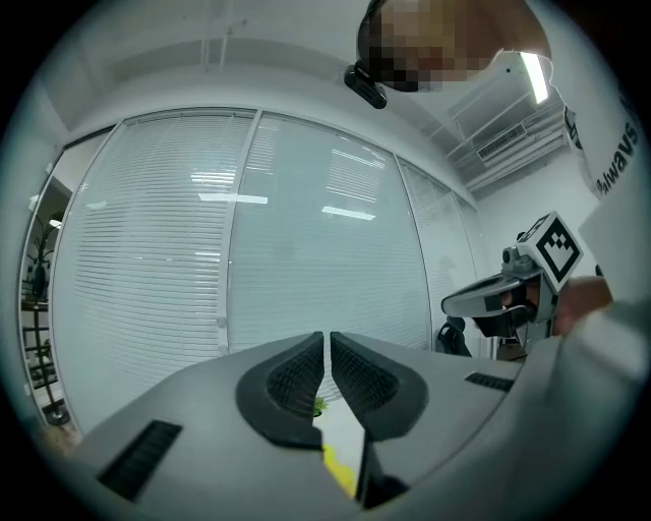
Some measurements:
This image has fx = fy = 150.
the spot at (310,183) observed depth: 0.706 m.
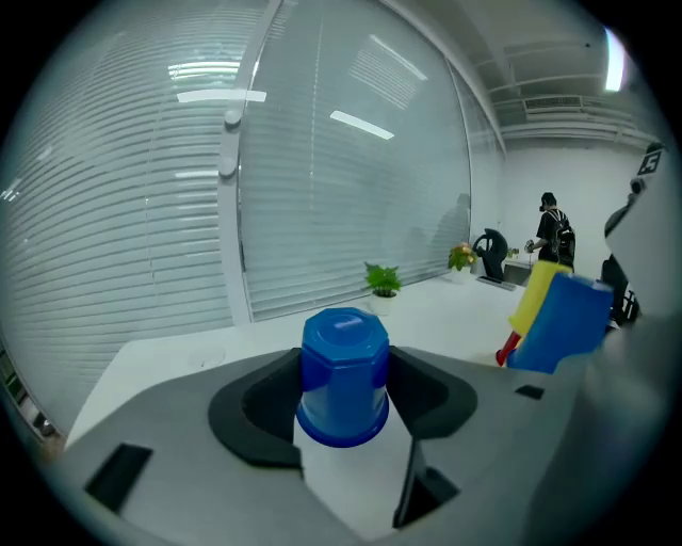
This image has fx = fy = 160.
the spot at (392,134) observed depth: 0.381 m.
